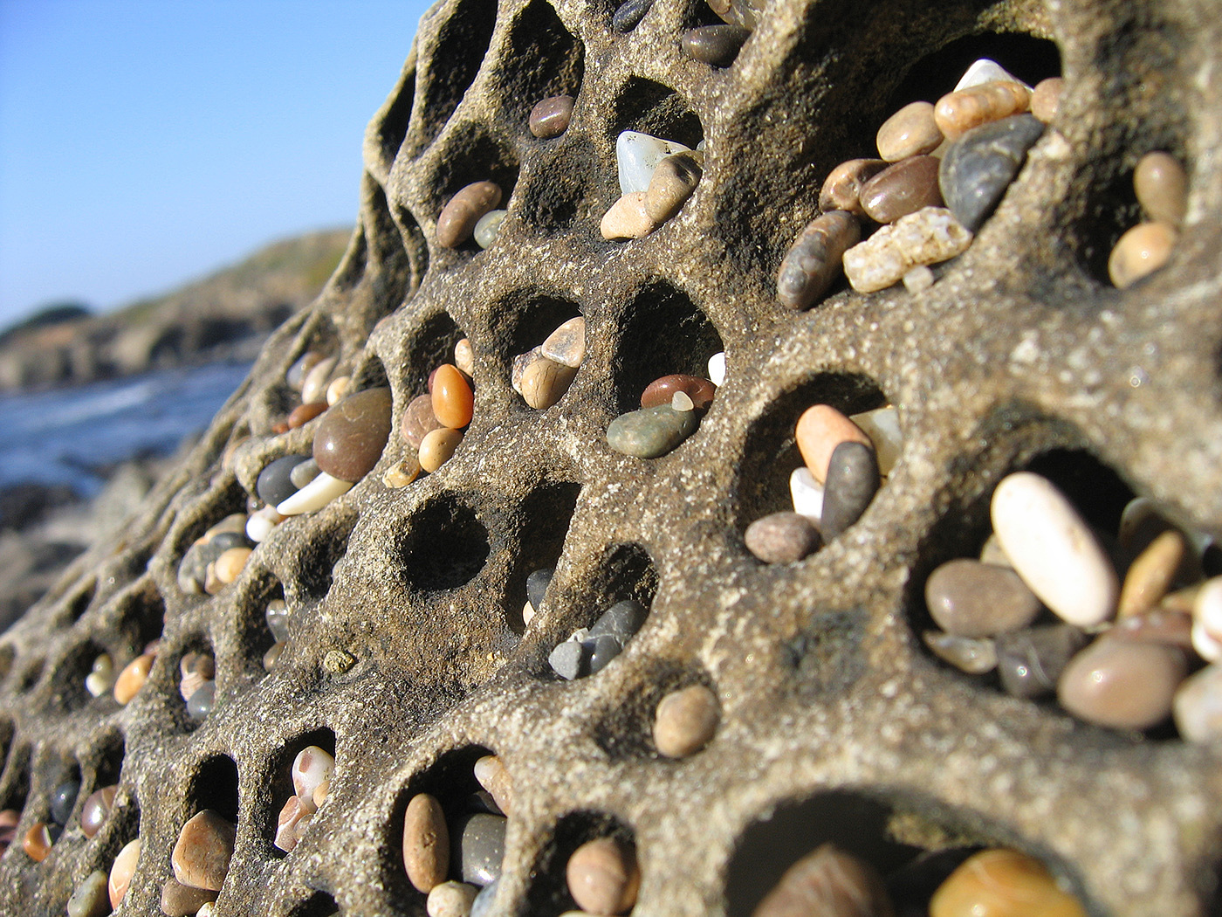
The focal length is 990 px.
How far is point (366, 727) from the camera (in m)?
0.23
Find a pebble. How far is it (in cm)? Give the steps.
Location: (1053, 549)
Edges: (1005, 479), (1103, 620)
Size in the image = sqrt((1103 - 1005)^2 + (620 - 479)^2) = 172 px
Physical size: about 2.8 cm
Distance from the camera = focal length * physical size / size in the image = 990 * 2.8 / 172 = 16.1 cm
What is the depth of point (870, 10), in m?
0.19
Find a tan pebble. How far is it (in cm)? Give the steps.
Location: (425, 843)
Edges: (423, 792), (427, 892)
Size in the image = sqrt((427 - 423)^2 + (892 - 792)^2) = 100 px
Physical size: about 2.0 cm
Distance from the camera = focal length * physical size / size in the image = 990 * 2.0 / 100 = 19.8 cm
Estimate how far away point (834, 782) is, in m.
0.15
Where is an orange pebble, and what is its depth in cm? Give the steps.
Location: (825, 437)
Edges: (806, 462), (842, 415)
Size in the image = sqrt((842 - 806)^2 + (462 - 415)^2) = 59 px
Physical size: about 1.2 cm
Distance from the camera = focal length * physical size / size in the image = 990 * 1.2 / 59 = 20.1 cm
